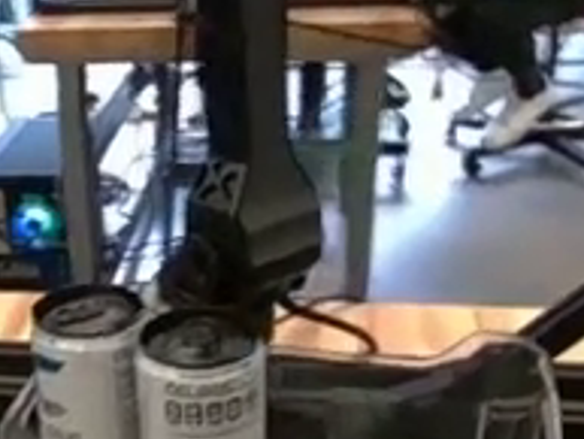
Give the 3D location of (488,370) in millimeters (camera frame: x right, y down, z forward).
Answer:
(112, 91, 608)

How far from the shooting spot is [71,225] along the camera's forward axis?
212.6 cm

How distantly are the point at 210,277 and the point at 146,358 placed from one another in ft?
0.547

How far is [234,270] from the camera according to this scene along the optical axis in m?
0.581

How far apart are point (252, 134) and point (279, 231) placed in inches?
2.30

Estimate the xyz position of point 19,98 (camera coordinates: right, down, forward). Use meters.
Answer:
(-1.248, -0.559, 4.417)

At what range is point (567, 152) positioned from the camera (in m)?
3.724

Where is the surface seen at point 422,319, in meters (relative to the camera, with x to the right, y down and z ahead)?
(0.097, 0.079, 0.795)

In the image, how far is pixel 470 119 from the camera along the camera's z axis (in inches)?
150.96

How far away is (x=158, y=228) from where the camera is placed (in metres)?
2.901

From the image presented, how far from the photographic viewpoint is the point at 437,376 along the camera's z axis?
2.084ft

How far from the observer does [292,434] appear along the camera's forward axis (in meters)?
0.634

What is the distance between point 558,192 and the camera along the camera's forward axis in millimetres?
3522

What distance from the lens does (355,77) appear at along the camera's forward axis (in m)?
2.016

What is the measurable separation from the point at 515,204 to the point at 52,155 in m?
1.690
